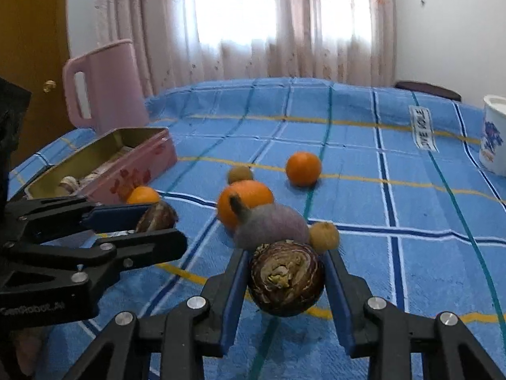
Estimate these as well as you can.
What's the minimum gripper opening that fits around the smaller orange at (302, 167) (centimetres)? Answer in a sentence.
Measured across, the smaller orange at (302, 167) comes to 3.6cm.
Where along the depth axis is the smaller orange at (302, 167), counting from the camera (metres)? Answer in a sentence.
The range from the camera to the smaller orange at (302, 167) is 0.240m.
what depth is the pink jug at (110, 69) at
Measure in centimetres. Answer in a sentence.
The pink jug at (110, 69) lies at roughly 37.6cm from the camera.
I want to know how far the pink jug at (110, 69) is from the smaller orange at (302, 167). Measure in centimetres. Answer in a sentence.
The smaller orange at (302, 167) lies at a distance from the pink jug at (110, 69) of about 46.8cm.
